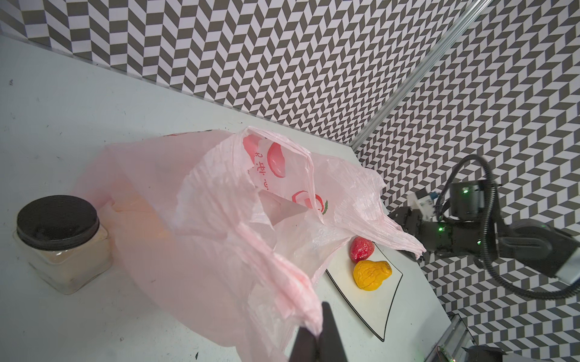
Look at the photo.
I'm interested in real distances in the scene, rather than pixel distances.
the point at [430, 166] / the point at [81, 102] distance - 90.6 centimeters
viewer distance to the point at [446, 273] - 69.3 centimeters
nearer the camera, the point at [533, 70] or the point at [74, 350] - the point at [74, 350]
